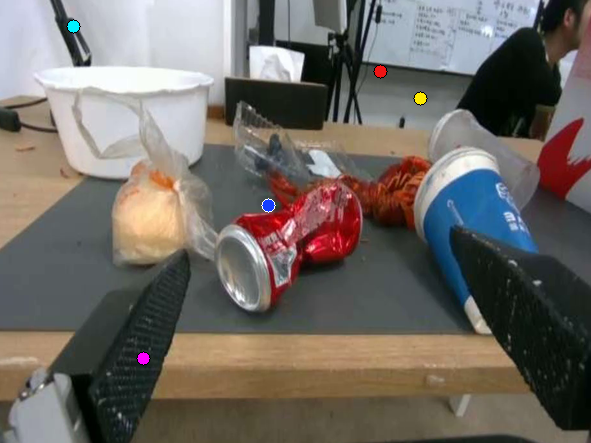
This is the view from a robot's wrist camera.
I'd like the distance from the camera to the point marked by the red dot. Approx. 270.6 centimetres.
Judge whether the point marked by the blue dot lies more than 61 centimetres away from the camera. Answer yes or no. No.
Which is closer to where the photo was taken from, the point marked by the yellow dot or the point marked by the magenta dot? The point marked by the magenta dot.
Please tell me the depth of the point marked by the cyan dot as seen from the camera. Approx. 59.6 centimetres.
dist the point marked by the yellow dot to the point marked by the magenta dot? Approx. 309.6 centimetres.
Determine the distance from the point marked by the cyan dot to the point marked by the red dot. Approx. 250.8 centimetres.
